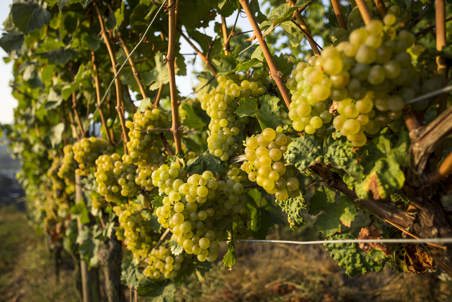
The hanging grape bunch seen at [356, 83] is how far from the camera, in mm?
306
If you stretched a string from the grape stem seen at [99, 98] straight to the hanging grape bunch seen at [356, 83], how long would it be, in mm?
839
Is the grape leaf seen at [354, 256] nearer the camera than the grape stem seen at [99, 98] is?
Yes
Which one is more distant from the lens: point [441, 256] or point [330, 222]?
point [330, 222]
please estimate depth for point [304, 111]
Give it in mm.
374
